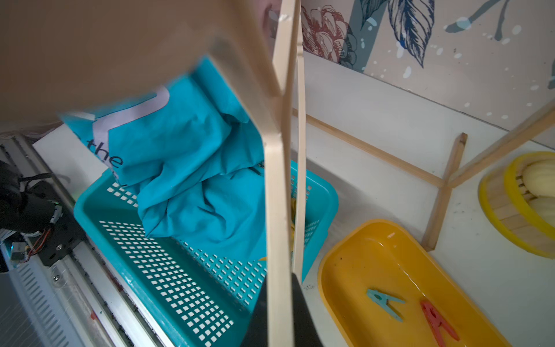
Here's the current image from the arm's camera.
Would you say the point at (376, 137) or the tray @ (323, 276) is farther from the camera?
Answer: I'd go with the point at (376, 137).
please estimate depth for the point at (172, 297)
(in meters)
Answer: 0.269 m from the camera.
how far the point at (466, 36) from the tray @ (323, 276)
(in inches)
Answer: About 22.5 in, straight-line.
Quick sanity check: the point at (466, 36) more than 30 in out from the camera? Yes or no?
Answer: no
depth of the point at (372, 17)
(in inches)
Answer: Roughly 20.2 in.
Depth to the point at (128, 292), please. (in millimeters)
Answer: About 346 mm.
